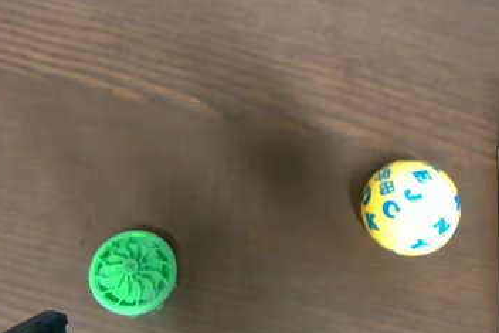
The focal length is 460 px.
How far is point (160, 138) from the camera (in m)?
0.345
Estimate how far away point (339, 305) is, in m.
0.317
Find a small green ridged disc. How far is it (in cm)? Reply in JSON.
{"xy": [133, 271], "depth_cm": 27.9}
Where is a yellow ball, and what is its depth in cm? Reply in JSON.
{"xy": [410, 207], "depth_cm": 28.7}
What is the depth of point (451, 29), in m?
0.437
